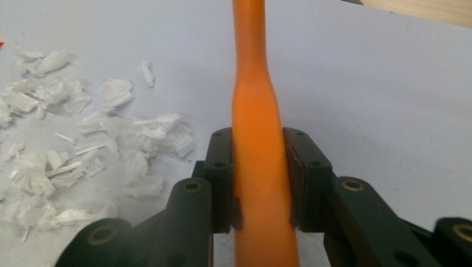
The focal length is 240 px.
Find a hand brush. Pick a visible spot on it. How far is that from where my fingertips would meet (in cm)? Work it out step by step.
Where the fingertips would meet: pixel (254, 147), depth ≈ 11.2 cm
Hand brush: pixel (256, 111), depth ≈ 9.4 cm
Ahead = object depth - fingertip depth = 9.4 - 11.2 = -1.8 cm
Right of the fingertips ≈ -0.1 cm
Down from the fingertips ≈ -1.5 cm
Straight-line distance = √(ahead² + right² + down²) = √((-1.8)² + (-0.1)² + (-1.5)²) = 2.3 cm
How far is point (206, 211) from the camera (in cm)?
6.0
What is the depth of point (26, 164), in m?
0.177
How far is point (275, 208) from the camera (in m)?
0.081
